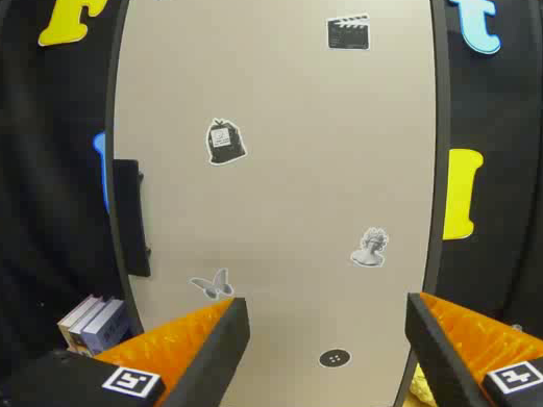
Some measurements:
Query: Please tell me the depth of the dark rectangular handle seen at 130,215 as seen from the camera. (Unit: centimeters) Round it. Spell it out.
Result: Forty centimetres
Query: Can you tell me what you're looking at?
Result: I see a pale, dark-edged panel with a dark handle and grey picture stickers, with colourful letters on black fabric around it, some books at the lower left and my orange-padded gripper fingers in front.
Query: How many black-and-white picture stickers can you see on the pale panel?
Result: Five stickers
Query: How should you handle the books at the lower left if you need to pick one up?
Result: Grip it firmly across both covers so that it doesn't fall open or slip.
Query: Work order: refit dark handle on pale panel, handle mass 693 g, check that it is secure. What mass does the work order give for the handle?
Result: 693 g
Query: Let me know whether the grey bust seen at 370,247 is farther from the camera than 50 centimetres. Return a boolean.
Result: False
